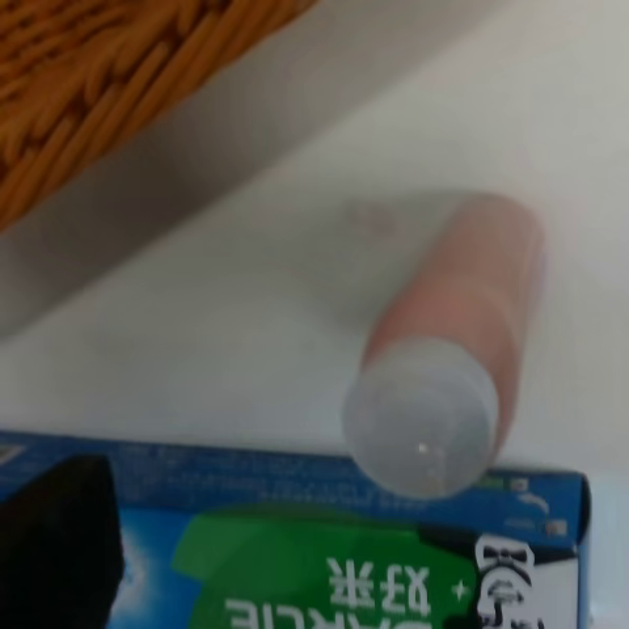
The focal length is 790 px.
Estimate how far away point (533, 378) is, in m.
0.250
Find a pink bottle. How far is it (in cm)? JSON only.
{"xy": [429, 409], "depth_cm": 13.3}
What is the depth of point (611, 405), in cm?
24.6
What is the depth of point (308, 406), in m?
0.272
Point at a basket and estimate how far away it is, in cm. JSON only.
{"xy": [92, 68], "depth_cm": 15.6}
